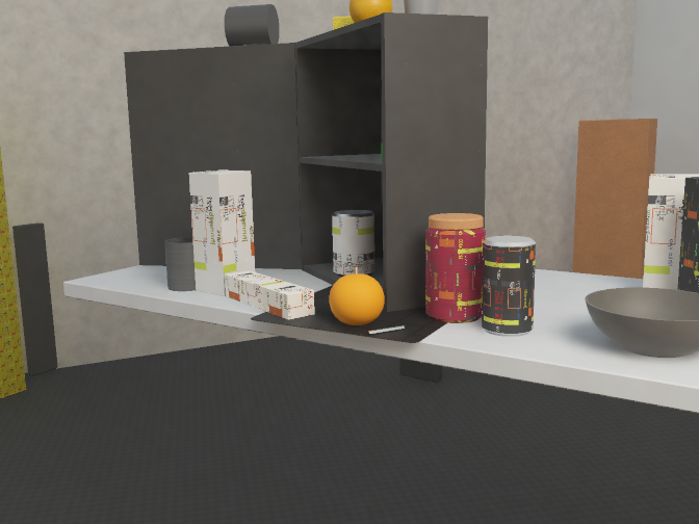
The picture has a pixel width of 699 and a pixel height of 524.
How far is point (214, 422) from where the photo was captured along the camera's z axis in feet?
8.672

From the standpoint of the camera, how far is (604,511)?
202.3 cm

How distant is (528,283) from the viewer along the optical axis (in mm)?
920

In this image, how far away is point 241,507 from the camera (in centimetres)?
204.8

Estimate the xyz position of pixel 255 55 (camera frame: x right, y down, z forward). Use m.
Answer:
(-0.172, -0.378, 1.309)

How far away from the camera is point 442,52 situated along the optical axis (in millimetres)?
1024

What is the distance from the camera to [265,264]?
4.532 ft

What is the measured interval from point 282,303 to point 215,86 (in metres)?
0.520

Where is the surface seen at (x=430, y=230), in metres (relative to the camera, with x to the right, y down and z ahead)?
(0.110, -0.044, 0.990)

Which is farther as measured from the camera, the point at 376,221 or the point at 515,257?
the point at 376,221

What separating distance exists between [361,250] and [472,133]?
29.0 cm

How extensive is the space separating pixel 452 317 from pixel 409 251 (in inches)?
5.04

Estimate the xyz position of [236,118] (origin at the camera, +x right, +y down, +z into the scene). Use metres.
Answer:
(-0.212, -0.270, 1.339)

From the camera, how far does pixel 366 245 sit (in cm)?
124.3

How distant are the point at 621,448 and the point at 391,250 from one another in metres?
1.719

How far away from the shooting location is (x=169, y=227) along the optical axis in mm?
1410

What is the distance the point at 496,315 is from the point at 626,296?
0.560 feet

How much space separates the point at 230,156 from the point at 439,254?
1.801 ft

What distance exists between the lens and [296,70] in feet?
4.251
